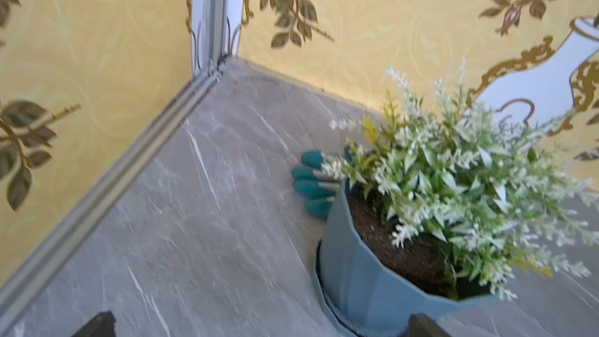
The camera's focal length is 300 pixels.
Prompt: Is 'go right' good advice for getting the gripper to the potted plant at 361,272, judging by the camera view?
Response: yes

Prompt: A helper must lay a rope straight from the camera to one object. Which requires the shortest rope, the teal glove at 311,186 or the potted plant at 361,272?
Response: the potted plant

Prompt: On which side of the potted plant at 361,272, left or right as the camera sees it, should a brace go so it doesn't tip when the gripper pulls it sideways?
Response: left

